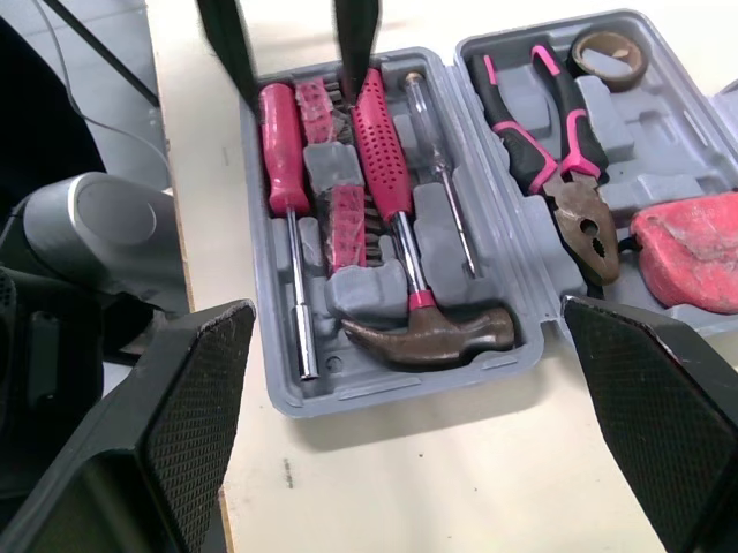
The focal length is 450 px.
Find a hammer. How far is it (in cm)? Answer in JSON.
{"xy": [434, 340], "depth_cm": 19.9}
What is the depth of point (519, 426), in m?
0.194
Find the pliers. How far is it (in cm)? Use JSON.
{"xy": [567, 184], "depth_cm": 22.9}
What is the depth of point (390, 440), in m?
0.196
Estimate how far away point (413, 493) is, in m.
0.188
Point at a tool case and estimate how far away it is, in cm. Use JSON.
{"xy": [667, 138], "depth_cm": 24.4}
